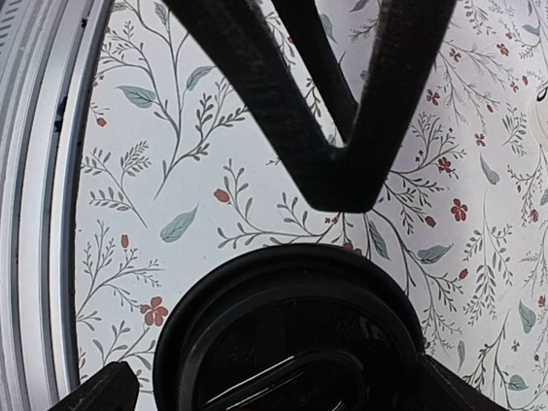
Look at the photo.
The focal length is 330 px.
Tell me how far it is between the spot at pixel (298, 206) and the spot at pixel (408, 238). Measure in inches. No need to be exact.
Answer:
3
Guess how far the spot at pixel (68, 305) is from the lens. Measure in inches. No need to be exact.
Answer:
7
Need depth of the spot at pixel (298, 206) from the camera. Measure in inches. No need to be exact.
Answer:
8
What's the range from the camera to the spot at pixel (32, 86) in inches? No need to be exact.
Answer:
8
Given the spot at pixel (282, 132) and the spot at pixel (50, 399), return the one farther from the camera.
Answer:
spot at pixel (50, 399)
